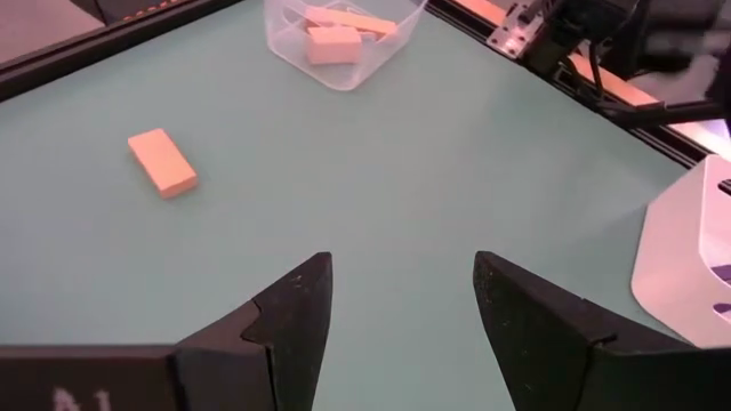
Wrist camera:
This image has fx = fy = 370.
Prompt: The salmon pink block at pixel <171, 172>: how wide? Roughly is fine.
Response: 3 cm

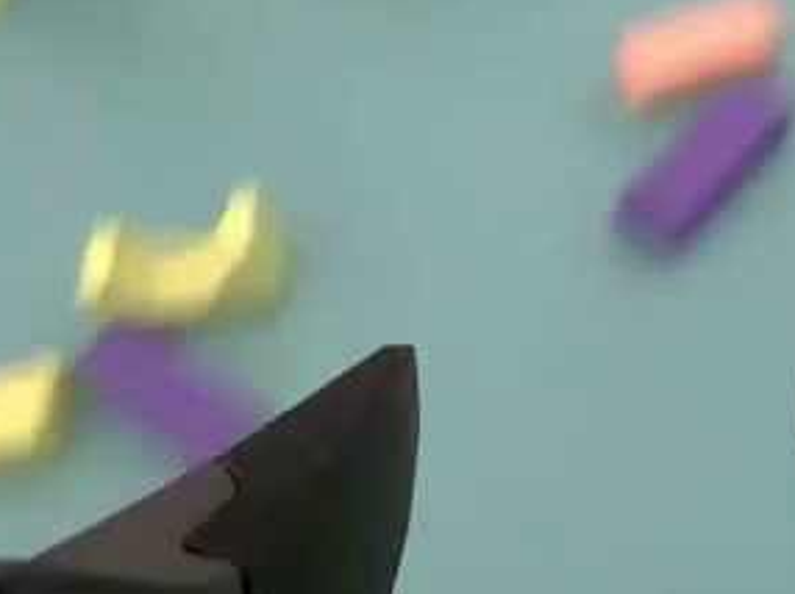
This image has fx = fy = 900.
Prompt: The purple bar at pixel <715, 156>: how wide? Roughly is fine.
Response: 3 cm

